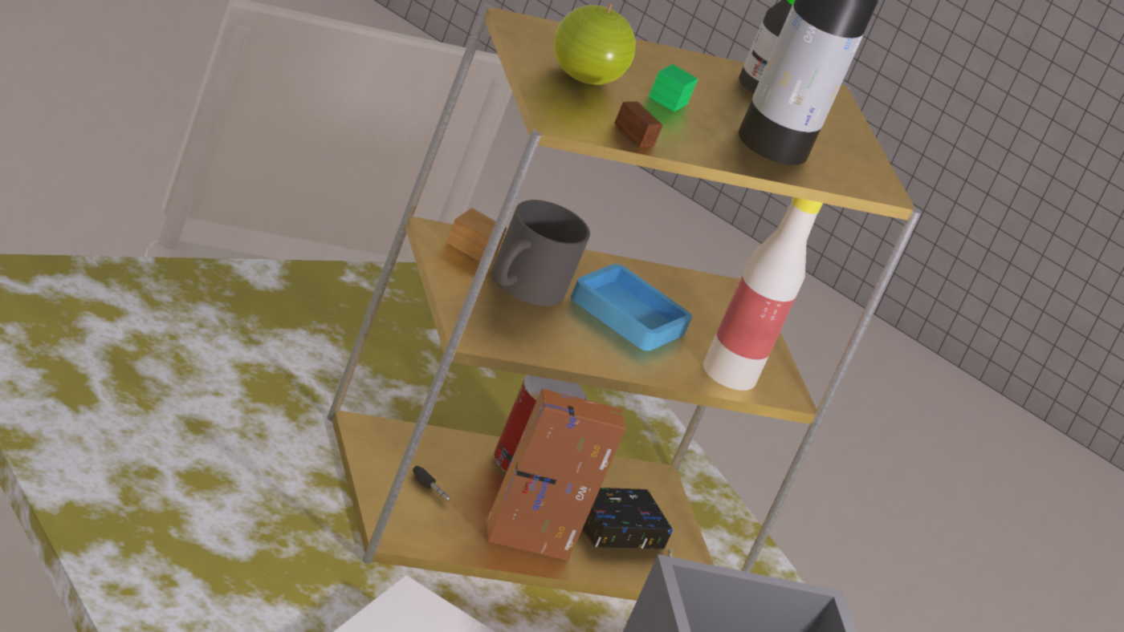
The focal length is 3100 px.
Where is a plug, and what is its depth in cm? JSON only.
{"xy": [429, 482], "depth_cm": 336.2}
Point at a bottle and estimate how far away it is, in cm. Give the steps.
Location: (762, 301)
Edge pixels: (740, 279), (792, 303)
Size in the image = sqrt((792 - 740)^2 + (303 - 279)^2) = 57 px
True size: about 5.9 cm
Distance = focal length * true size / size in the image = 3100 * 5.9 / 57 = 320.9 cm
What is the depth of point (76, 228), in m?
5.194
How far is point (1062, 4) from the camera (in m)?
5.555
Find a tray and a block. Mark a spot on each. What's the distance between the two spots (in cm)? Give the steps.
Tray: pixel (631, 306), depth: about 330.3 cm
Block: pixel (472, 233), depth: about 326.8 cm
Difference across the image: about 18.5 cm
Depth difference = 330.3 - 326.8 = 3.5 cm
Distance = sqrt(difference across the image^2 + depth difference^2) = sqrt(18.5^2 + 3.5^2) = 18.8 cm
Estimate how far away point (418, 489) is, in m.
3.359
